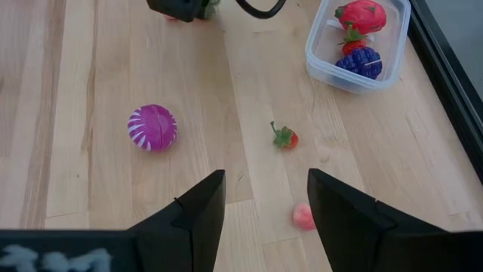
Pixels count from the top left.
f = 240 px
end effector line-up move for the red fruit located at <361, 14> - Right 6.2 inches, up 3.9 inches
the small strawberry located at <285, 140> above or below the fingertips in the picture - Above
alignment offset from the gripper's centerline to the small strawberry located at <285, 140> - Right 1.7 inches, down 2.2 inches
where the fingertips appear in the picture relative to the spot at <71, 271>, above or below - Above
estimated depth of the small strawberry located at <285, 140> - 12.0 inches
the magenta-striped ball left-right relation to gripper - Left
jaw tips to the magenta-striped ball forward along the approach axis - 6.5 inches
